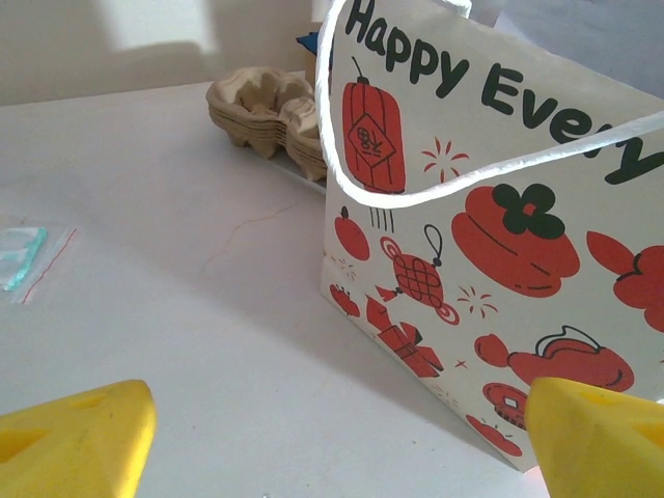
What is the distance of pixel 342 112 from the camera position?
0.213 metres

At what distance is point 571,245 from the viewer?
16.0 centimetres

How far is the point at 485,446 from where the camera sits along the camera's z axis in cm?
29.8

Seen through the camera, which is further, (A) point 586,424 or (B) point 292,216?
(B) point 292,216

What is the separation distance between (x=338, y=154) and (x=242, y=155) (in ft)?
0.931

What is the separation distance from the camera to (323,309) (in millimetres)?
363

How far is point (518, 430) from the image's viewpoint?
0.260m

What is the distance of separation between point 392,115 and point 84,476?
0.171 meters

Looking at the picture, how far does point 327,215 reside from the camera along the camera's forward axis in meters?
0.290

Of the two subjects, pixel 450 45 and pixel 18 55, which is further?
pixel 18 55

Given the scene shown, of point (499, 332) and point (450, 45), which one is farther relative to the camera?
point (499, 332)

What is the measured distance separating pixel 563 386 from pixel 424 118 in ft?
0.416

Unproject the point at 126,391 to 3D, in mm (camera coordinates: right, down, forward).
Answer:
(-43, 30, 85)

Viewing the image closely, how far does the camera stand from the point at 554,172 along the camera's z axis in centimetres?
15.0

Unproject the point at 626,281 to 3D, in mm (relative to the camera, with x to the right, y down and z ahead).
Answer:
(111, 12, 152)

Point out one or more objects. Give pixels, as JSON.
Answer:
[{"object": "white cord handle", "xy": [436, 191]}]

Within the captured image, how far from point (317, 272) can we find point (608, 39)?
27.2 cm

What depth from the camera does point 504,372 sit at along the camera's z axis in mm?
233
